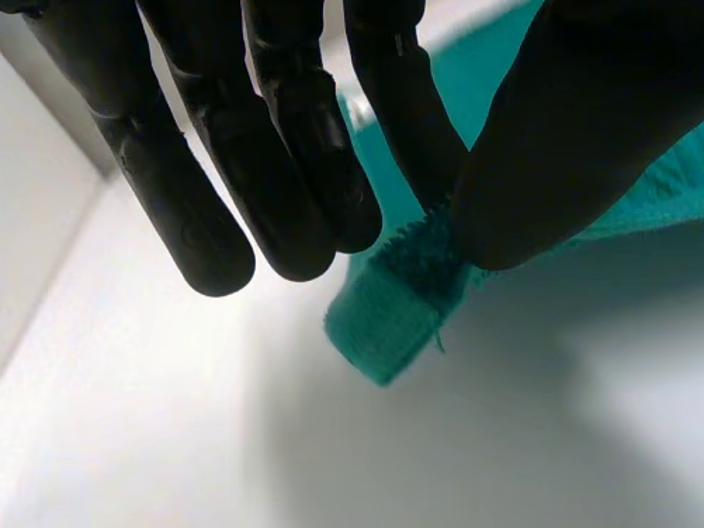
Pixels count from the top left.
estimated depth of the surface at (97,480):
23 cm
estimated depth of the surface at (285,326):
25 cm
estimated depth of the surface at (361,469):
17 cm
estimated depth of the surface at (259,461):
19 cm
